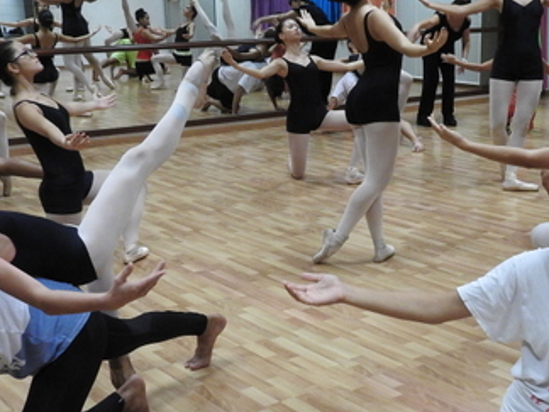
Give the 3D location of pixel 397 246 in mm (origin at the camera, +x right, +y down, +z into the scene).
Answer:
(680, 225, 4912)

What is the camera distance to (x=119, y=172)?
9.90 ft

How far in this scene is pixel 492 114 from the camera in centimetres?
614

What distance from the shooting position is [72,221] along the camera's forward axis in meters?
4.08

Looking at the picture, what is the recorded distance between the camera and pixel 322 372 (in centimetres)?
334

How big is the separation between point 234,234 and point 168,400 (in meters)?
2.23

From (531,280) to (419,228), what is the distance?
3.34 meters

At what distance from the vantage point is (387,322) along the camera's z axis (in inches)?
151

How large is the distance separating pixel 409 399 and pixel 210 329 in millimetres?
782

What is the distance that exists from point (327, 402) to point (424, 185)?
11.8 ft

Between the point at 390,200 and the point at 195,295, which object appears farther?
the point at 390,200

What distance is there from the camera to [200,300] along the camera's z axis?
4.18m

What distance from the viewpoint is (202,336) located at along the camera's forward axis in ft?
11.1

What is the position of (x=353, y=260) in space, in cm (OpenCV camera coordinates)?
(42, 29, 472)

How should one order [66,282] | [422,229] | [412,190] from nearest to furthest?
1. [66,282]
2. [422,229]
3. [412,190]

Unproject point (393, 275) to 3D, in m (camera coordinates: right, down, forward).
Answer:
(0.59, 0.34, 4.38)

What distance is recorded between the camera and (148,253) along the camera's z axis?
16.2ft

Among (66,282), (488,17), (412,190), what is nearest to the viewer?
(66,282)

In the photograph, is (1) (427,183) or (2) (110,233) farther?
(1) (427,183)

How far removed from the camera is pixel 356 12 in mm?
4481

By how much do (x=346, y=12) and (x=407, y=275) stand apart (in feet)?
4.52

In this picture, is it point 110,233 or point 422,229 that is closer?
point 110,233

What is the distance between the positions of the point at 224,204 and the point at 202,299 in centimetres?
198
